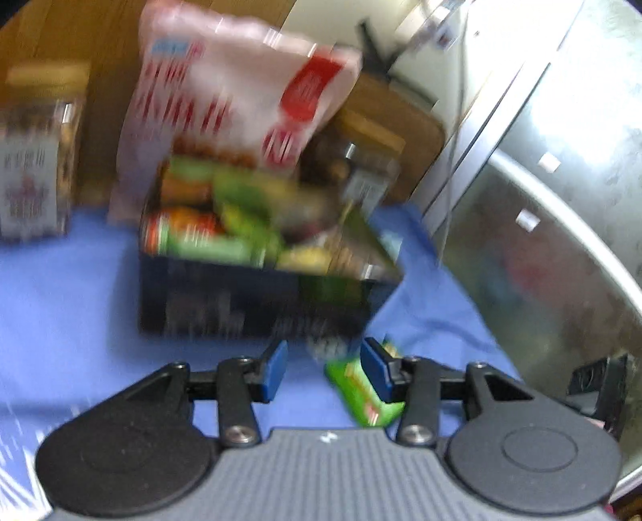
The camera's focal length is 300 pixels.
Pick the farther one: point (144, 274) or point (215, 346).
Point (215, 346).

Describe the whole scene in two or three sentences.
A gripper with two dark arms reaches in from the bottom over a table covered in blue cloth. A dark open box full of colourful packets sits on it, with a green packet lying in front, a pink bag behind and jars with gold-coloured lids at the back. To the right there is a shiny grey surface with a curved pale edge.

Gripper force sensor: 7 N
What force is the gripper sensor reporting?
7 N

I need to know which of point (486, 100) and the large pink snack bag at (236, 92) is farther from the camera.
Point (486, 100).

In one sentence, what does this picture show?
It shows a gripper held near a green packet on a blue cloth, in front of a box of small wrapped items.

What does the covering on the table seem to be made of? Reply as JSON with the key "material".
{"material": "fabric"}

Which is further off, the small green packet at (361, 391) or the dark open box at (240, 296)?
The small green packet.

